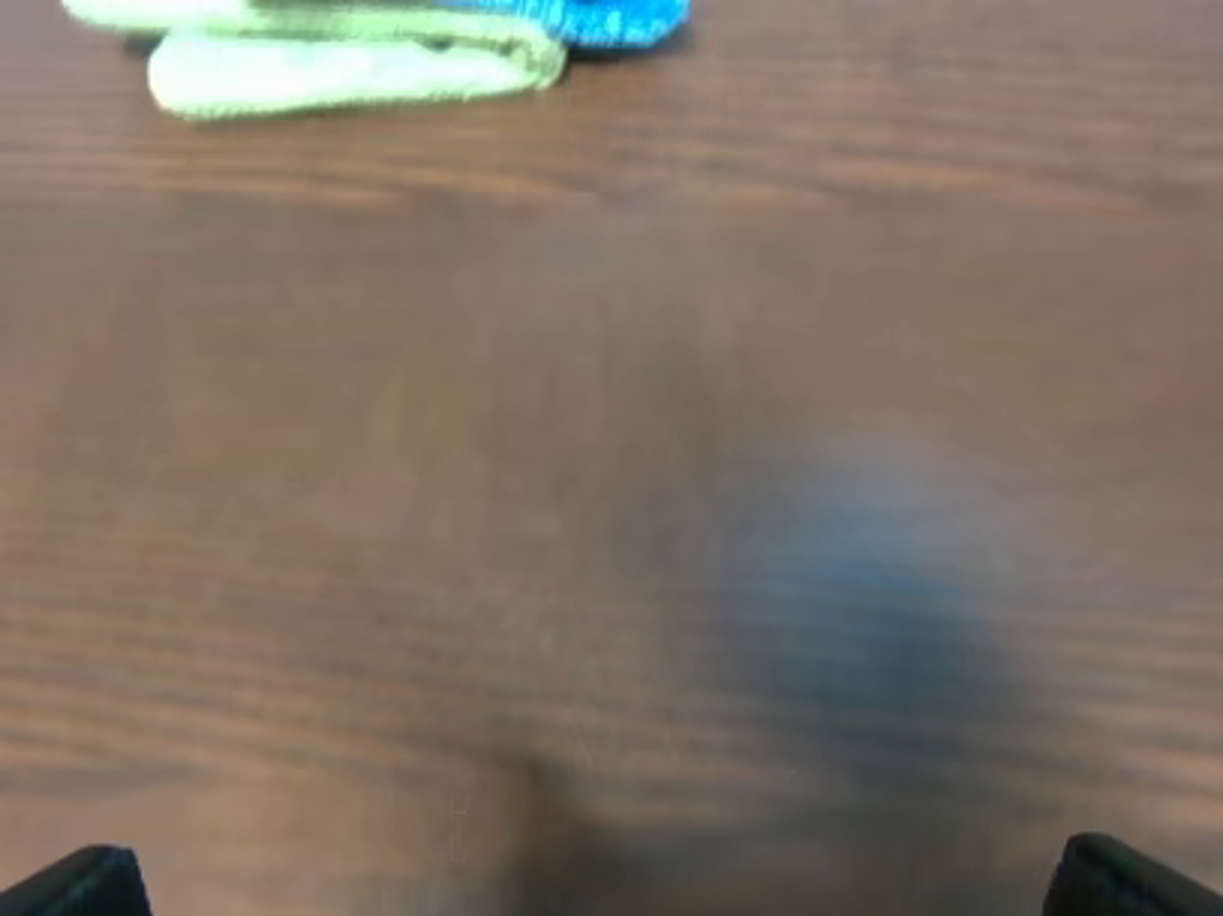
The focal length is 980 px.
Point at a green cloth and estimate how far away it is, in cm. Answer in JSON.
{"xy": [253, 58], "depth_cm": 31.0}
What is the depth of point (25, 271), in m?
0.297
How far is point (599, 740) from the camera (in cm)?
21.3
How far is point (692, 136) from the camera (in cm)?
30.9
